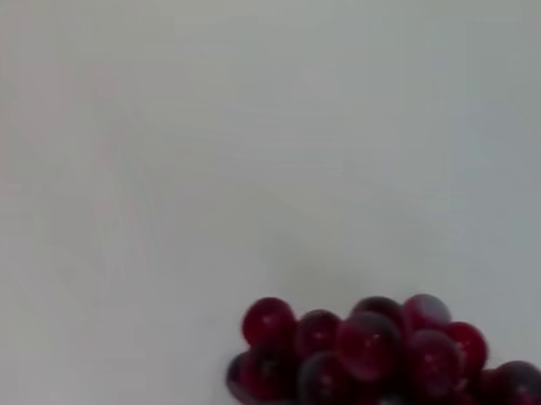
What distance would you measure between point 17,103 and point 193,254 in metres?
0.136

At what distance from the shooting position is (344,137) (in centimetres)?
34.4

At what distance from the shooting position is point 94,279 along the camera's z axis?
1.104ft

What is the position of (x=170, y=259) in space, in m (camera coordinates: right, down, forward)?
(-0.042, 0.024, 0.333)

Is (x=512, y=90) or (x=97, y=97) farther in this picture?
(x=97, y=97)

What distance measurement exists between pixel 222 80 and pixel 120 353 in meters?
0.138

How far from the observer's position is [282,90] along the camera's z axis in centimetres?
36.5

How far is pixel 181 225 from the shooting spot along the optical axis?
0.340 m

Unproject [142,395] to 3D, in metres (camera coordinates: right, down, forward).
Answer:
(-0.050, 0.075, 0.304)

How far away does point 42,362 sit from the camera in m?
0.321

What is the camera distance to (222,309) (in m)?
0.315

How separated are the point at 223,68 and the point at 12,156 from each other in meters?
0.110

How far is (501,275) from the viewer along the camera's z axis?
29.6 centimetres

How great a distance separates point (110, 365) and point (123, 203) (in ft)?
0.249

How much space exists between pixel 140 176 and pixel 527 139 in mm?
165

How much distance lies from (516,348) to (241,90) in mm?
169

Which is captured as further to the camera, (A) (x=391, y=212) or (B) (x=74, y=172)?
(B) (x=74, y=172)

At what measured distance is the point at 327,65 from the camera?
36.5 cm

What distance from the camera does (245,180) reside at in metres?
0.344

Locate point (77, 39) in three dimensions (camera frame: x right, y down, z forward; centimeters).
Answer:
(-9.8, -8.3, 41.0)
